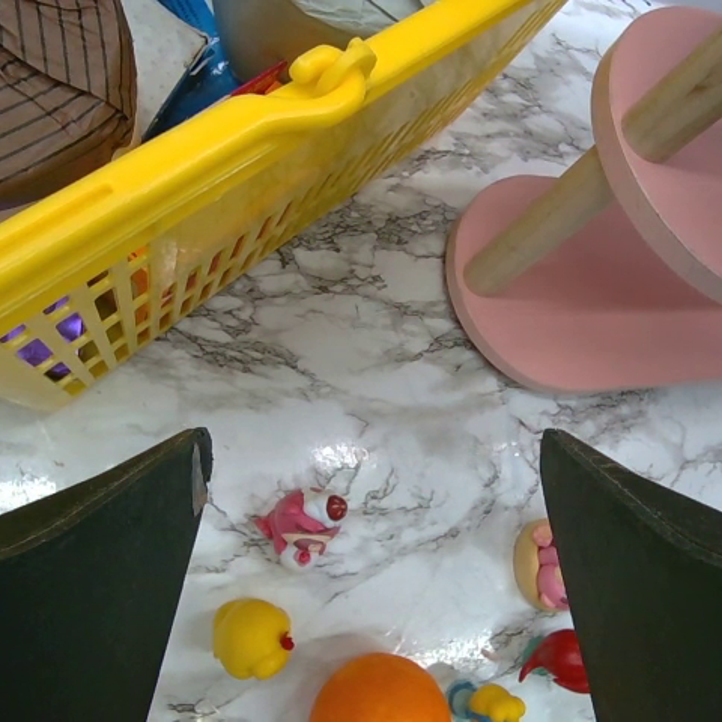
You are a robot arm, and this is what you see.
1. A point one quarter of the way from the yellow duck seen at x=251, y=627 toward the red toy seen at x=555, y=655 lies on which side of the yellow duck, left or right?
right
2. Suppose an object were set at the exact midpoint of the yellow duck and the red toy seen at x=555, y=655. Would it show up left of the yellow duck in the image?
no
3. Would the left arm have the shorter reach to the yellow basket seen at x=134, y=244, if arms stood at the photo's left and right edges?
yes
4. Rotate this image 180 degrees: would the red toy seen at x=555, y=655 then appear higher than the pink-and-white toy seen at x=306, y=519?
yes
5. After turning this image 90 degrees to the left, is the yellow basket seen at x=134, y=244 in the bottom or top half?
bottom
